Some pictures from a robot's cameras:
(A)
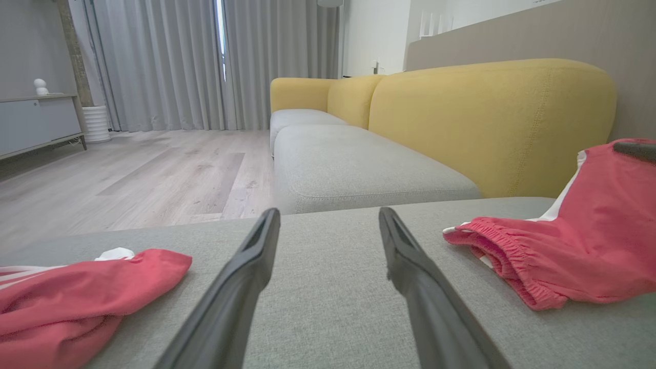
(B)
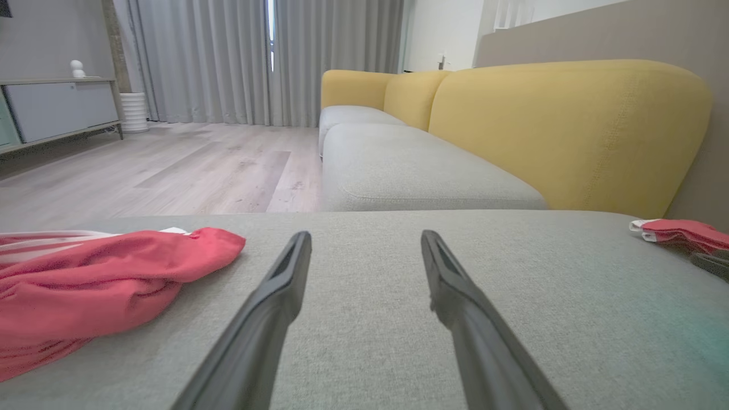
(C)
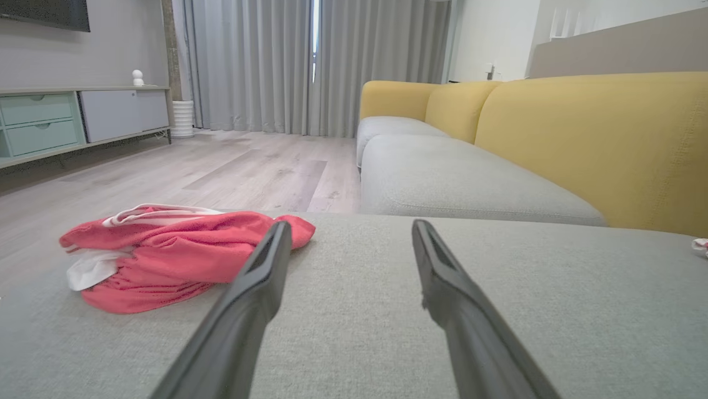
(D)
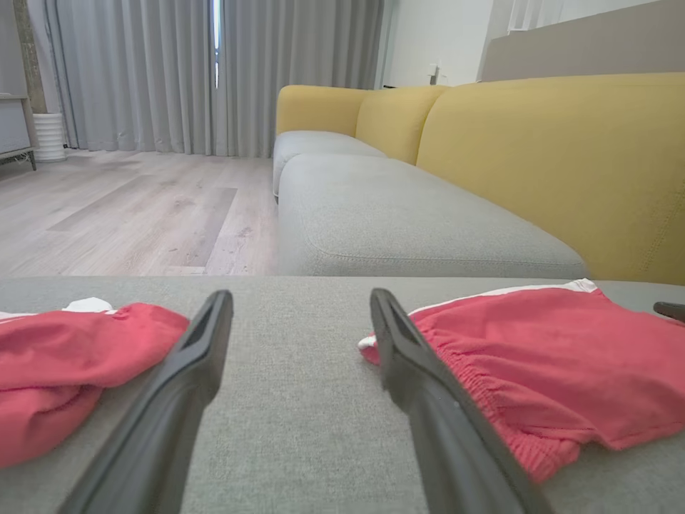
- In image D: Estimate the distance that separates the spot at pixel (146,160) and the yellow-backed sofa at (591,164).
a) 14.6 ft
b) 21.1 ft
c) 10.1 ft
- c)
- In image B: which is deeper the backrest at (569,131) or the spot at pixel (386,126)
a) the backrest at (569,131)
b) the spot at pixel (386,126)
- b)
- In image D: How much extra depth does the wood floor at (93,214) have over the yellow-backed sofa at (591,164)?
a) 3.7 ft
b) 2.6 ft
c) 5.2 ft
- b)
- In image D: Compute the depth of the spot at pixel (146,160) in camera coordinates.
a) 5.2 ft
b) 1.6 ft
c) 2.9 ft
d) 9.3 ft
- d)
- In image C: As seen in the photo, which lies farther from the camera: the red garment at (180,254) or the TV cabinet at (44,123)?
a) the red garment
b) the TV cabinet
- b)
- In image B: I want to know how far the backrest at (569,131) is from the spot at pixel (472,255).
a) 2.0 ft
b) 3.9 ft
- a)
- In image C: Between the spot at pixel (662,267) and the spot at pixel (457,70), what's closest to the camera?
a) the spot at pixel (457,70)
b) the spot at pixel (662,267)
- b)
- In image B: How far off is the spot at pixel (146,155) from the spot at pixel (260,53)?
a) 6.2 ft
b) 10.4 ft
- a)
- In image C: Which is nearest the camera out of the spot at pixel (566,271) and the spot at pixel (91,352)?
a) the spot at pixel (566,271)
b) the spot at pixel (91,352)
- b)
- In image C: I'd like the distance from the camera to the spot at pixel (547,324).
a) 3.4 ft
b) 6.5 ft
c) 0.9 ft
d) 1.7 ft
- c)
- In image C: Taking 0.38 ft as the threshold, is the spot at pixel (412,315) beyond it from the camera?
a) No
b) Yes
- b)
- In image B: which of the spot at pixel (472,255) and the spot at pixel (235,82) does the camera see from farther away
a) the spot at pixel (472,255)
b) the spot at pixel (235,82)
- b)
